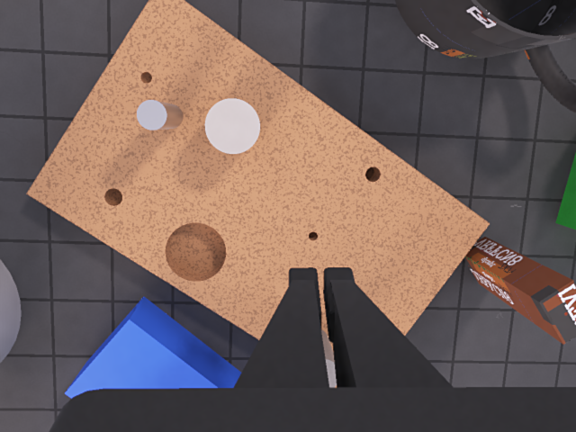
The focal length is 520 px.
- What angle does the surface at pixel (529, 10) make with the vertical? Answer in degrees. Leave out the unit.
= 90
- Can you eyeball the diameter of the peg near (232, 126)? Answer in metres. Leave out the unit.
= 0.02
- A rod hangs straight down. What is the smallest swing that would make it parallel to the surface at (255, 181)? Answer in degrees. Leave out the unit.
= 90
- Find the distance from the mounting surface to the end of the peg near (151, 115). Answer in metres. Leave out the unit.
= 0.04
